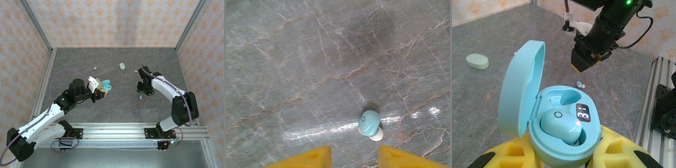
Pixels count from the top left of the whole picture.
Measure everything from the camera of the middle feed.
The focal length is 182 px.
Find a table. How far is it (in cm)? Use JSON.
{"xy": [297, 45], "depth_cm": 14.0}
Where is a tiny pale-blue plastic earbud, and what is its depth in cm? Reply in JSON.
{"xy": [369, 123], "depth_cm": 14.0}
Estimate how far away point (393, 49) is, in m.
0.13
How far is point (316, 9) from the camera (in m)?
0.13
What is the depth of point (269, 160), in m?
0.18
